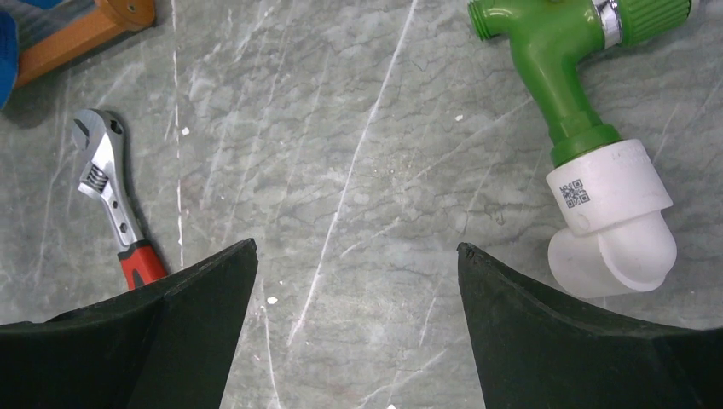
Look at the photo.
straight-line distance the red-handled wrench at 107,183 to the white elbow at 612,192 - 0.344 meters
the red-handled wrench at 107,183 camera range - 0.298 meters
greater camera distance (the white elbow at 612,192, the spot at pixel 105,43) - The spot at pixel 105,43
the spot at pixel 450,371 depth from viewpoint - 0.214 meters
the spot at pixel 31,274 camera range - 0.365 meters
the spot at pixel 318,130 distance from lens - 0.237 meters
